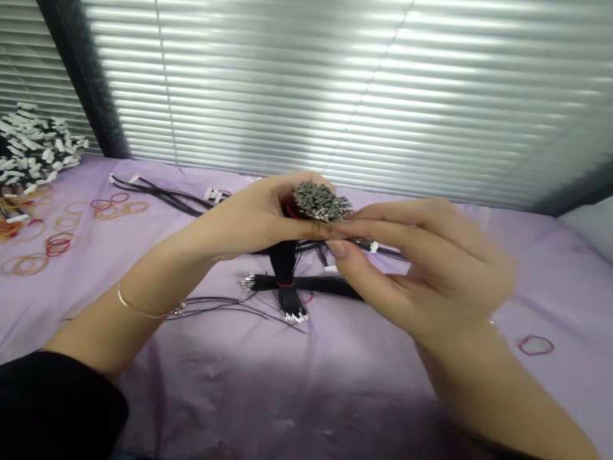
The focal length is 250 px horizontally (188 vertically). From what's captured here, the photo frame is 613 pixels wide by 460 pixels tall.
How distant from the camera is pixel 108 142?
0.487 m

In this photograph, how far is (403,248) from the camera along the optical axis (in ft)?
0.484

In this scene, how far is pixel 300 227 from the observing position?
17.3cm

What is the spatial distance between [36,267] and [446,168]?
0.813 meters

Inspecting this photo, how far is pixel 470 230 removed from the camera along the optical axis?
0.155 m

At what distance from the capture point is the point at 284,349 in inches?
12.54

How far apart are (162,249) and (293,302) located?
235 millimetres

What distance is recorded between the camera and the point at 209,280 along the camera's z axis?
357 millimetres

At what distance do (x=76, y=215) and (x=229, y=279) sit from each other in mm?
326

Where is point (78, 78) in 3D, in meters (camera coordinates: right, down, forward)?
(-0.418, -0.384, 0.362)

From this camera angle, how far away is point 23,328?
0.722 feet

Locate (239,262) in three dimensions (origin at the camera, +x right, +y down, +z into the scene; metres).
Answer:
(-0.107, 0.071, 0.396)

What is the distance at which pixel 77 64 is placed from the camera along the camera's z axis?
34.6 cm

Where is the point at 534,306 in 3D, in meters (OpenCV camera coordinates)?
(0.318, 0.149, 0.494)

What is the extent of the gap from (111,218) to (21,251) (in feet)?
0.495

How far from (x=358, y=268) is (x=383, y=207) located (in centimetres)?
4.7

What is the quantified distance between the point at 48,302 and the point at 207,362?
0.755ft

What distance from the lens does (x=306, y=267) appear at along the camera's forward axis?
0.429m
